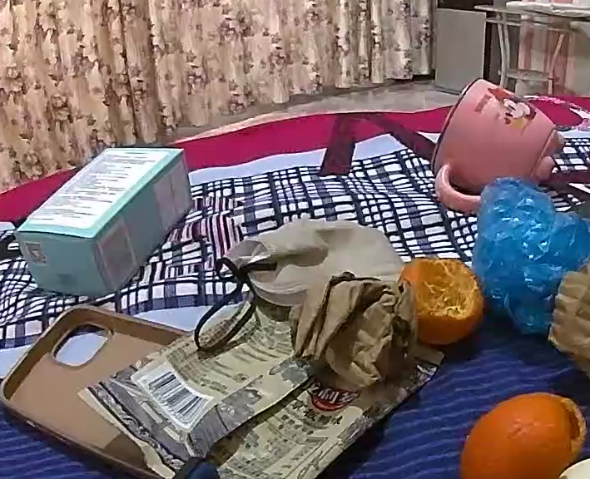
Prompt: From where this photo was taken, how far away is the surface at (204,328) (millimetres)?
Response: 229 mm

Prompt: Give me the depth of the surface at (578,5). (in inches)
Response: 83.3 in

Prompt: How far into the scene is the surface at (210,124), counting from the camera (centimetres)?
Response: 251.5 cm

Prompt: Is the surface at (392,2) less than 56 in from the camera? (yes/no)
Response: no

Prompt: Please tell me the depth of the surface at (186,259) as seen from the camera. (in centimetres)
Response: 31.3 cm

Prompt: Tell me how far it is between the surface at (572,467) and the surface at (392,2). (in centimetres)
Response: 293.0 cm

